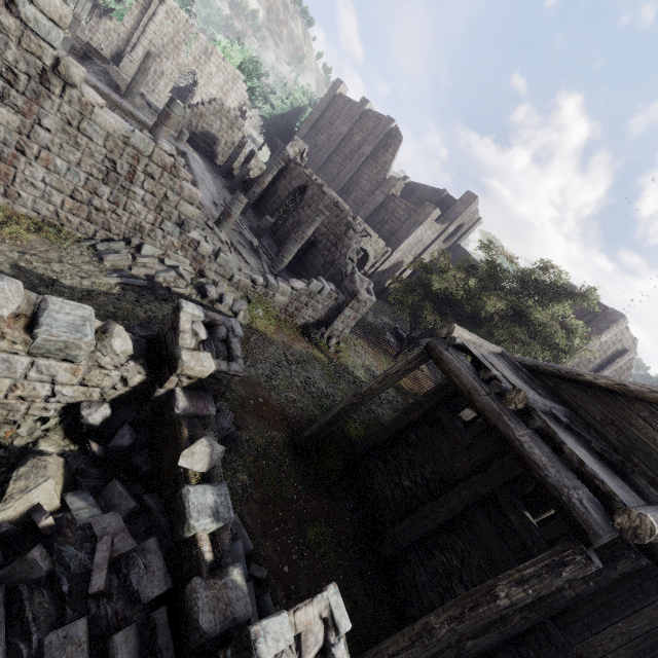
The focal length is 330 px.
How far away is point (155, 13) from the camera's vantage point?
26.7m

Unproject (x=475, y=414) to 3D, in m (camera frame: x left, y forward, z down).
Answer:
(-4.71, 10.59, 2.76)

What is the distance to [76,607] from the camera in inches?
150

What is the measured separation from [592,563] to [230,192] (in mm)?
24846

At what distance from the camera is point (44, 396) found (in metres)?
5.13

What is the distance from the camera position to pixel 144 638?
397cm

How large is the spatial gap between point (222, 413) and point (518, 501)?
6937 mm

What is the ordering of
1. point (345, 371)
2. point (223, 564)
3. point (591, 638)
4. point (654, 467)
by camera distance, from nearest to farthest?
point (223, 564)
point (591, 638)
point (654, 467)
point (345, 371)

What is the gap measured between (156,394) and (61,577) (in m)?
2.56

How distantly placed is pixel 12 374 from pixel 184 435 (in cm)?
248

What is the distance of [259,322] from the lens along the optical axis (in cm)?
1278

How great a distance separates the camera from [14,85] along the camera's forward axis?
7.11m

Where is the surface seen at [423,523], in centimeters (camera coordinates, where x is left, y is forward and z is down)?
(-226, 789, 467)

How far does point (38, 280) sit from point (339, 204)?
15.0m

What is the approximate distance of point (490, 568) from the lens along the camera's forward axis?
22.8ft

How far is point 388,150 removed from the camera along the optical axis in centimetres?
3306

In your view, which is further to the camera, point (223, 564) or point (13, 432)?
point (13, 432)

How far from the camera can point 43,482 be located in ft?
14.6

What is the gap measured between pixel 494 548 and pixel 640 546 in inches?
97.0

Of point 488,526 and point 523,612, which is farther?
point 488,526

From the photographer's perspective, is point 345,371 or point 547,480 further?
point 345,371

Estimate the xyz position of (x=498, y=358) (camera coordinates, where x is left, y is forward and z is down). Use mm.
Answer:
(-4426, 8609, 767)

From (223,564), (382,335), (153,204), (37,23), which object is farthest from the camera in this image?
(382,335)
